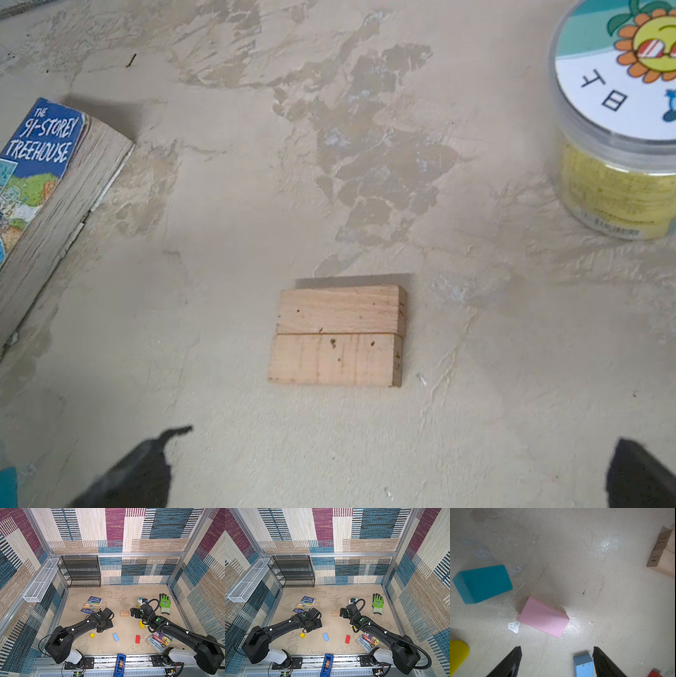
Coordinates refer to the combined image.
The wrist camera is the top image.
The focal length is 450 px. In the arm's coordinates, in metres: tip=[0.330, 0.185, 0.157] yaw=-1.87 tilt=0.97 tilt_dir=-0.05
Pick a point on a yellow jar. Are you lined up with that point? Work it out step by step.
Yellow jar: at (662, 99)
Spot straight below the gripper: (487, 463)
Error right in the picture: about 0.088 m
Error up in the picture: about 0.110 m
Picture right, in the arm's axes = (cos(yaw), sin(yaw)) = (cos(-1.87), sin(-1.87)) = (-0.295, -0.956)
Picture up, in the arm's axes = (-sin(yaw), cos(yaw)) = (0.956, -0.295)
Move = error right * picture right + error up * picture up = 0.088 * (-0.295, -0.956) + 0.110 * (0.956, -0.295) = (0.079, -0.117) m
New position = tip + move = (0.330, 0.185) + (0.079, -0.117) = (0.409, 0.068) m
Length of the move = sqrt(0.079^2 + (-0.117)^2) = 0.141 m
Lined up (within 0.02 m)? 0.141 >= 0.02, so no
